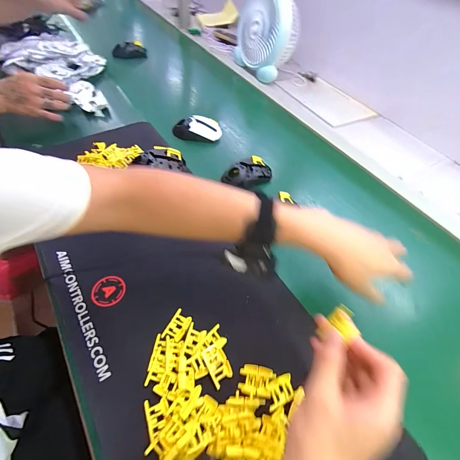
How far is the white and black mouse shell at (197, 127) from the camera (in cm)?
64.8
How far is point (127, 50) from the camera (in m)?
0.90
